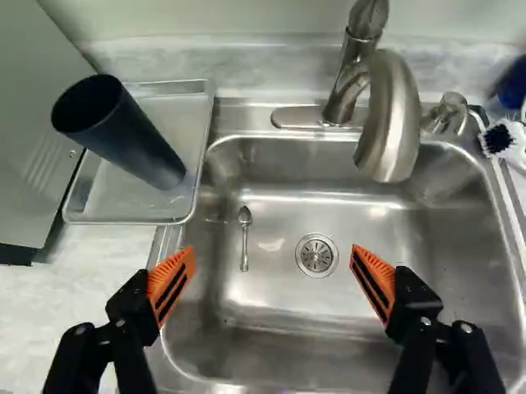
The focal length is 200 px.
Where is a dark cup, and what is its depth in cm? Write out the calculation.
Location: (95, 112)
Edges: (107, 159), (138, 107)
Apparent size = sqrt((138 - 107)**2 + (159 - 107)**2) = 61 px
Actual size ~ 7.9 cm
Distance from the camera = focal length * actual size / apparent size = 200 * 7.9 / 61 = 25.9 cm
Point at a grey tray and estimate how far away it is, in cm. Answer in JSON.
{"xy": [107, 194], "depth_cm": 37.0}
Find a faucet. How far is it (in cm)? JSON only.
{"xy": [386, 152], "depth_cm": 16.2}
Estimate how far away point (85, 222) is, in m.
0.334
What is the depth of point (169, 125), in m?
0.420
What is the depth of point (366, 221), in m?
0.548
